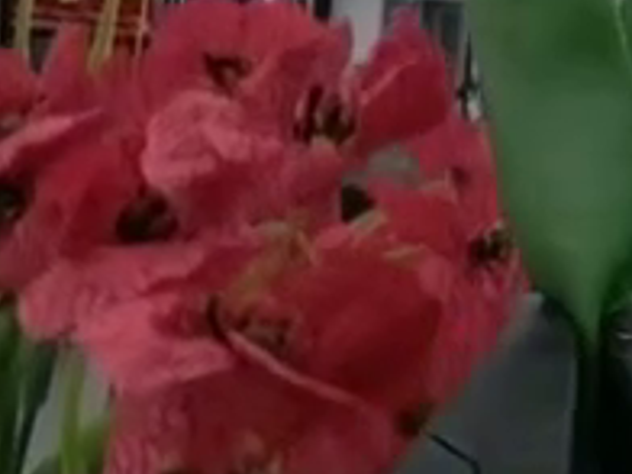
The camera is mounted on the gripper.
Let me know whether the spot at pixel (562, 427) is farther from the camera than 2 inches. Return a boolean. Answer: True
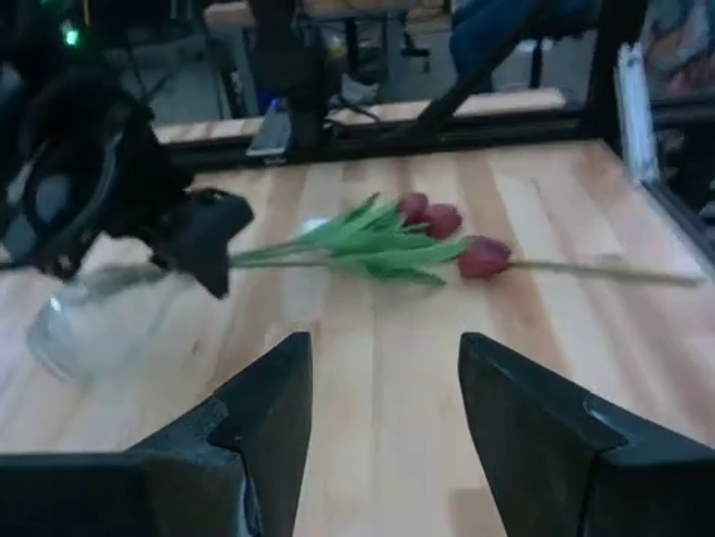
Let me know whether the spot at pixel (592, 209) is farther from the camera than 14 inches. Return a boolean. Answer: True
